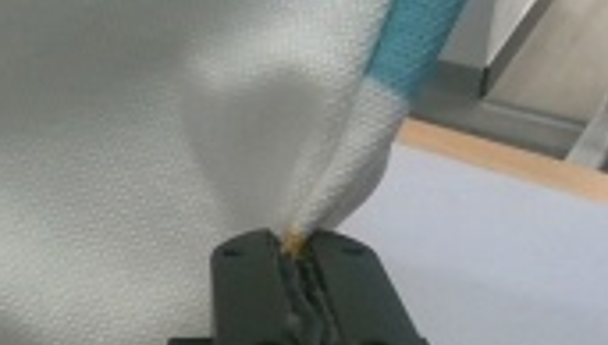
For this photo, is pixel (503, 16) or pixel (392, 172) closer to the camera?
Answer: Pixel (392, 172) is the nearer one.
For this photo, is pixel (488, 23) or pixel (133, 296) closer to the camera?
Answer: Pixel (133, 296) is the nearer one.
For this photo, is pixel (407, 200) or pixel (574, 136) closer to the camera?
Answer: Pixel (407, 200) is the nearer one.
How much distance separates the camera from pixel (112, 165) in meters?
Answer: Depth: 0.123 m.
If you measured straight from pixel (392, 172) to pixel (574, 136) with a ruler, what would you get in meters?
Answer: About 1.374 m.
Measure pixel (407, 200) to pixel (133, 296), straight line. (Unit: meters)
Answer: The distance is about 0.295 m.
